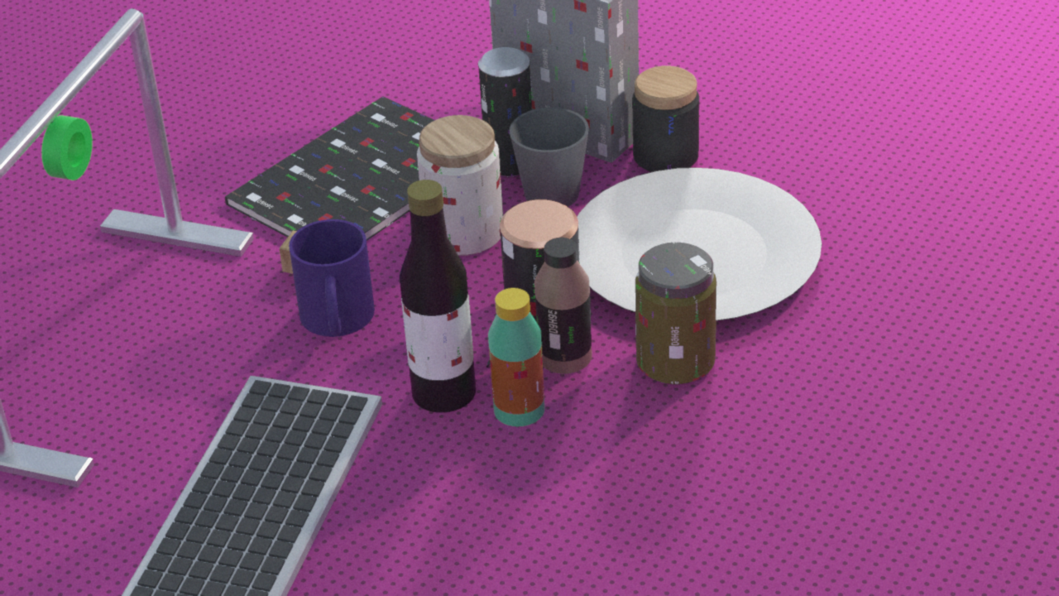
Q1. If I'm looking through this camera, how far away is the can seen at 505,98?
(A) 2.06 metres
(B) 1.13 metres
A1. (A)

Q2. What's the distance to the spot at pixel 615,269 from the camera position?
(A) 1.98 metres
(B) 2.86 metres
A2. (A)

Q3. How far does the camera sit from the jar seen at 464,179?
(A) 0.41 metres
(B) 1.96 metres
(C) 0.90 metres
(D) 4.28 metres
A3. (B)

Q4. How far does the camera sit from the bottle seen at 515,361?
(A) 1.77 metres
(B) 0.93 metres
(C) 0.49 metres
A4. (A)

